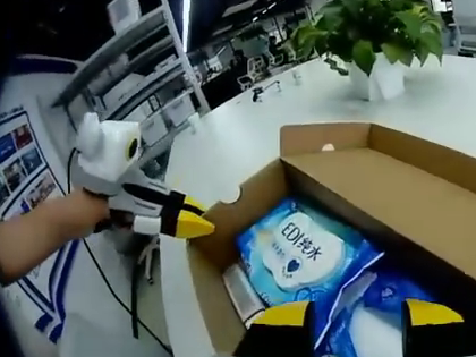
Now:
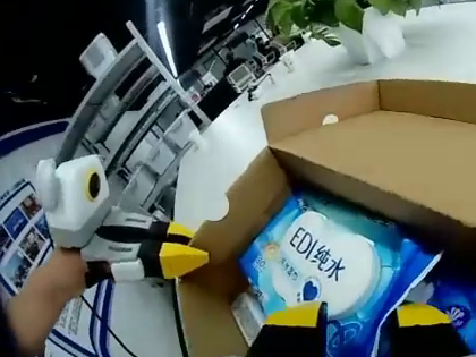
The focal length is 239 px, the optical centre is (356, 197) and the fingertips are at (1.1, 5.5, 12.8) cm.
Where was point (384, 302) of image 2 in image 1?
[343, 277]
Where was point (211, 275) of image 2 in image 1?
[211, 244]
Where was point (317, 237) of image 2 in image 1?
[304, 231]
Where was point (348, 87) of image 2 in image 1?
[348, 126]
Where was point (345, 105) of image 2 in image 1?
[342, 139]
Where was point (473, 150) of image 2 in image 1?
[425, 195]
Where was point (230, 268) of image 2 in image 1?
[228, 242]
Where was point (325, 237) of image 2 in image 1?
[309, 232]
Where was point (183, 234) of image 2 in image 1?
[197, 206]
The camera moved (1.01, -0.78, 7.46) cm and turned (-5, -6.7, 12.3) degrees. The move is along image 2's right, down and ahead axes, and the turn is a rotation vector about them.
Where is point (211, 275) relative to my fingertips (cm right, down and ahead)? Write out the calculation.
Same point in image 1: (211, 244)
Lens distortion: large, but it has little effect on this depth
With the camera's turn undone = (211, 244) rotated by (5, 6.7, -12.3) degrees = (259, 245)
Shift in x = 259 - 211 = 48 px
Pixels from centre = 259 - 356 = -97 px
Depth = (focal length × move right - pixels from centre × move ahead) / shift = (239 × 1.01 - (-97) × 7.46) / 48 = (241.39 - (-723.62)) / 48 = 965.01 / 48 = 20.1 cm
Right of the camera ≈ -14.8 cm
Down from the camera ≈ 8.0 cm
From the fingertips = (right, down, depth) - fingertips = (-14.8, 8.0, 20.1) - (1.1, 5.5, 12.8) = (-15.9, 2.5, 7.3) cm
Between the fingers? no
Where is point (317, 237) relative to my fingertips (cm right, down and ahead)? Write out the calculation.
Same point in image 1: (304, 231)
Lens distortion: small
With the camera's turn undone = (304, 231) rotated by (5, 6.7, -12.3) degrees = (339, 217)
Shift in x = 339 - 317 = 22 px
Pixels from centre = 339 - 356 = -17 px
Depth = (focal length × move right - pixels from centre × move ahead) / shift = (239 × 1.01 - (-17) × 7.46) / 22 = (241.39 - (-126.82)) / 22 = 368.21 / 22 = 16.7 cm
Right of the camera = (x - centre x) × depth / focal length = (317 - 356) × 16.7 / 239 = -2.7 cm
Down from the camera = (y - centre y) × depth / focal length = (237 - 197) × 16.7 / 239 = 2.8 cm
From the fingertips = (right, down, depth) - fingertips = (-2.7, 2.8, 16.7) - (1.1, 5.5, 12.8) = (-3.8, -2.7, 3.9) cm
Between the fingers? no
